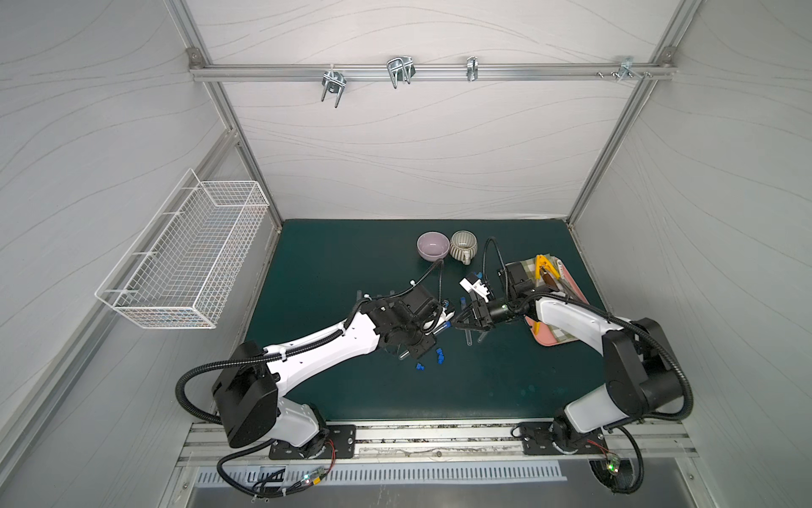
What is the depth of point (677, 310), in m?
0.79
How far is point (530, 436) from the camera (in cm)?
75.1
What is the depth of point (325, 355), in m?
0.48
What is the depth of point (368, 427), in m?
0.78
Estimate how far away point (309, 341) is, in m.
0.47
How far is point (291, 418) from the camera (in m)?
0.54
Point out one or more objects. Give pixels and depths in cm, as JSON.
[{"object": "grey ribbed mug", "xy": [463, 243], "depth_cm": 106.8}, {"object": "purple bowl", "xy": [433, 247], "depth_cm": 112.0}, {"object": "yellow tongs", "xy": [540, 261], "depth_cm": 106.6}, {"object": "aluminium base rail", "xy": [379, 444], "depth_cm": 75.6}]
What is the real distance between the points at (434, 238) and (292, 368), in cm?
75.0
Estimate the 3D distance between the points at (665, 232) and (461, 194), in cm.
63.1
